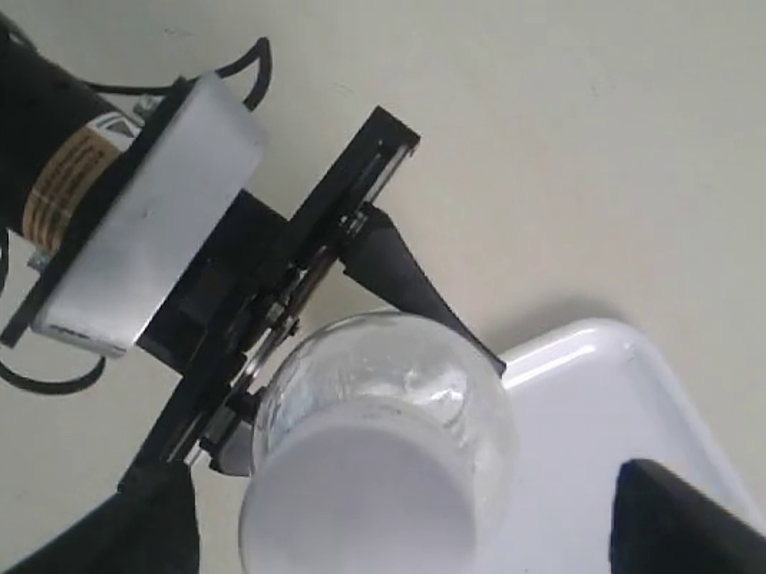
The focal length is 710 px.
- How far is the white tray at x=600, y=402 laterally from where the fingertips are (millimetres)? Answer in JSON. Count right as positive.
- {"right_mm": 99}
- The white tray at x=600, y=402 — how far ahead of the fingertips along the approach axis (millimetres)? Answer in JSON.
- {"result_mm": 210}
